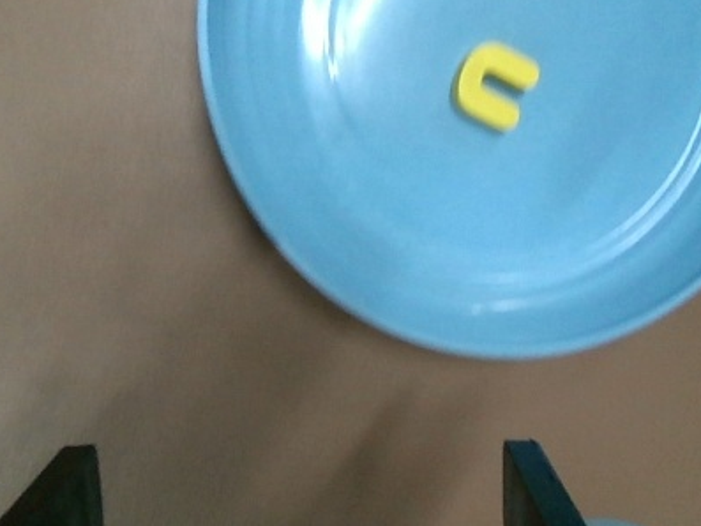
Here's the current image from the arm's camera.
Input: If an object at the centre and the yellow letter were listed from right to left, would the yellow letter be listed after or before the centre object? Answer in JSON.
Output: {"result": "before"}
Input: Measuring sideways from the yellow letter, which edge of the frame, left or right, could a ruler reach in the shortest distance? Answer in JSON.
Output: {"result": "right"}
